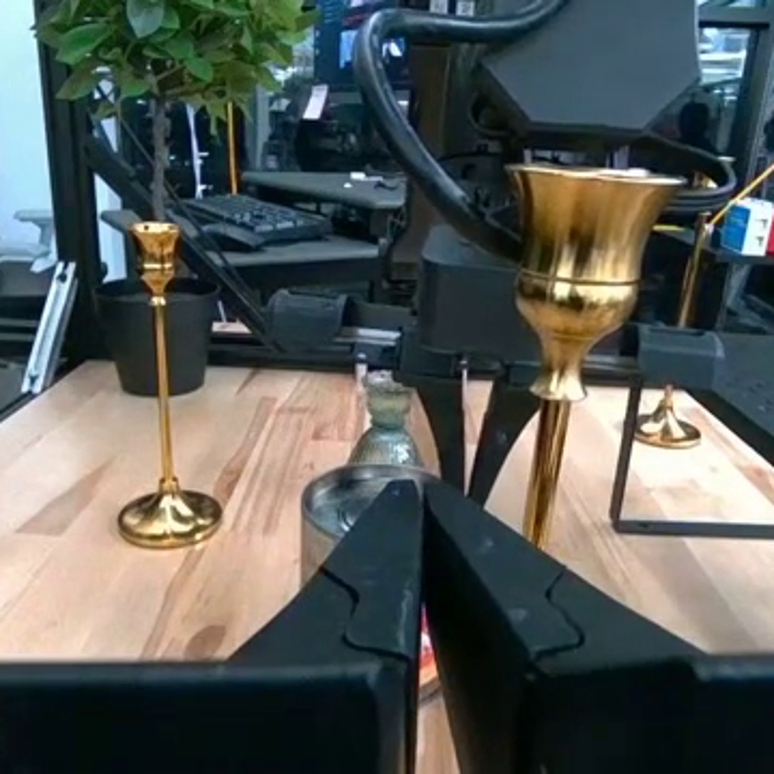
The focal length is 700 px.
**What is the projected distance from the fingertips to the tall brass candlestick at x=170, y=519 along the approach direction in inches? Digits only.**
11.7

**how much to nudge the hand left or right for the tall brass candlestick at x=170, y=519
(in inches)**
left by 5.4

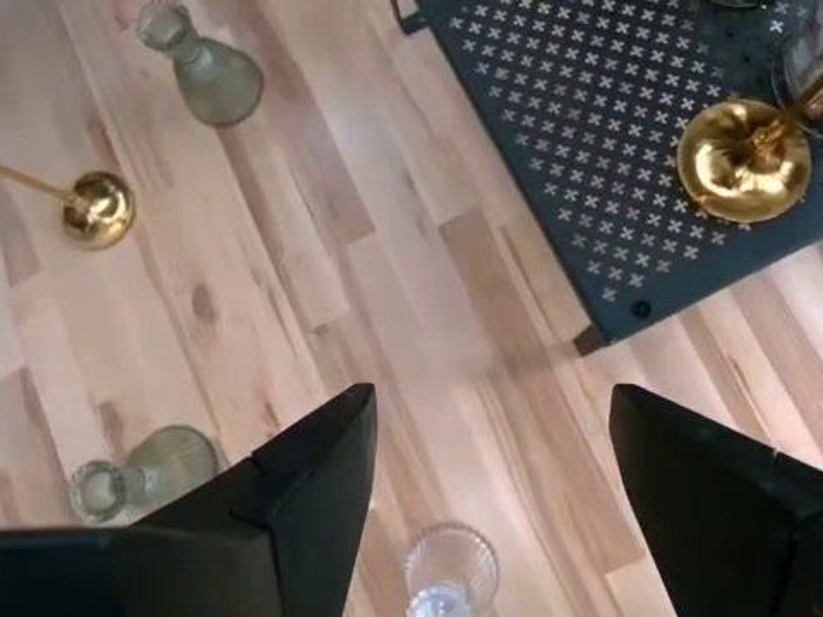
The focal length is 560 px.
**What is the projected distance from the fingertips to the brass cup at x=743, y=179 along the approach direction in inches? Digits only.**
7.5

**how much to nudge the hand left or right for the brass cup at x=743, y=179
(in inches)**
right by 5.4

